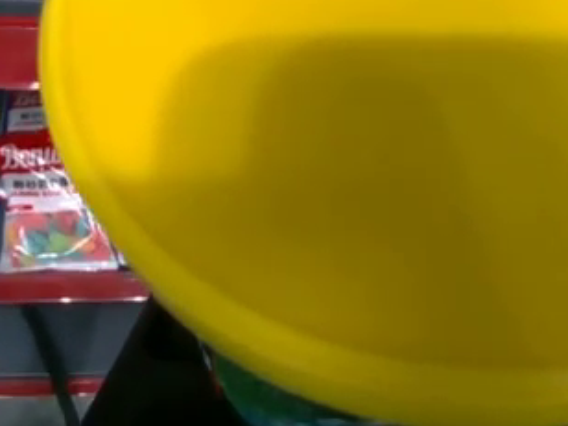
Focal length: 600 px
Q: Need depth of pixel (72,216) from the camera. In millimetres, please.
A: 693 mm
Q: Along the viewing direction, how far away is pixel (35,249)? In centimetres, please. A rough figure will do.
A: 69 cm
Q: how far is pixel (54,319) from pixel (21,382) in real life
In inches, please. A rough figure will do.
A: 4 in
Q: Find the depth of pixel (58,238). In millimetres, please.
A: 689 mm
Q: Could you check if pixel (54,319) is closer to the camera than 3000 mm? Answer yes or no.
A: yes
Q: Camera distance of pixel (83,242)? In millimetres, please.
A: 692 mm
